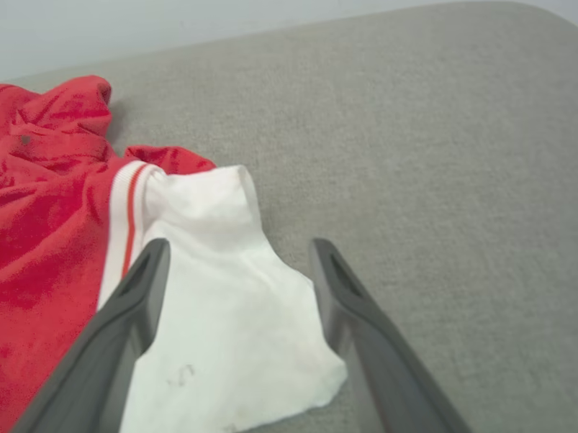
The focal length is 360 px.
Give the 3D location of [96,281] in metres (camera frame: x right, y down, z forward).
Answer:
(-0.106, 0.036, 0.180)

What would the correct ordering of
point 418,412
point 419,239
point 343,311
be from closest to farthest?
point 418,412 → point 343,311 → point 419,239

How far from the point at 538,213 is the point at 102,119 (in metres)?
0.289

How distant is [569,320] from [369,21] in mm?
327

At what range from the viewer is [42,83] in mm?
361

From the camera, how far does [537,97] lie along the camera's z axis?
27.6 cm

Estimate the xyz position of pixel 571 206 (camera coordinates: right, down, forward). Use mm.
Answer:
(154, -5, 211)

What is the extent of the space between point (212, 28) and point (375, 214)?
1.539 ft

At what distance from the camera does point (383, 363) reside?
0.237ft

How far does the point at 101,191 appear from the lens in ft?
0.563

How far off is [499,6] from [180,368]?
46.3 centimetres

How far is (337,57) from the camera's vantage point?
0.329 metres

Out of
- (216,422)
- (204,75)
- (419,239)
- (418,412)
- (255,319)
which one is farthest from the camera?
(204,75)

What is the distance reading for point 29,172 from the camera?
0.677 ft

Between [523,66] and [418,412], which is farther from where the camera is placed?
[523,66]

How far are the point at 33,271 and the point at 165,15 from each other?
0.480m

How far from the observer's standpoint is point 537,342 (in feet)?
0.549

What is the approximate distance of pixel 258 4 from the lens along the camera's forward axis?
20.71 inches

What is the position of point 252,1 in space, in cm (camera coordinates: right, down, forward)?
(-5.4, -31.8, 52.0)

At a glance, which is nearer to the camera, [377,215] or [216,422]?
[216,422]

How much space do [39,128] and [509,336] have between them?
0.307 metres

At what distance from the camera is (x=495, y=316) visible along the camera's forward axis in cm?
17.5

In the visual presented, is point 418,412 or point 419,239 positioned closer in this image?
point 418,412
